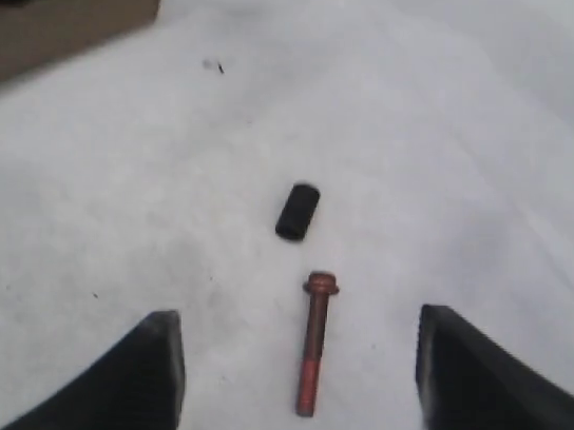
How far apart, point to point, are pixel (19, 56) and pixel (426, 252) (inches)?
10.3 in.
What depth does the camera see pixel (176, 168) at (inches)?
11.4 in.
What's the range from the camera to pixel (553, 281) (inches)?
14.1 in.
For pixel (114, 258) and pixel (91, 417), whose distance to the camera is larger?
Pixel (114, 258).
quick check: pixel (426, 252) or pixel (19, 56) closer to cam?
Pixel (19, 56).
If you stretched a string from pixel (285, 65) straight to pixel (176, 168), how long would it be (inches)?
4.7 in.
How far off is pixel (285, 65) from whoever took this picture (inches)?
14.2 in.
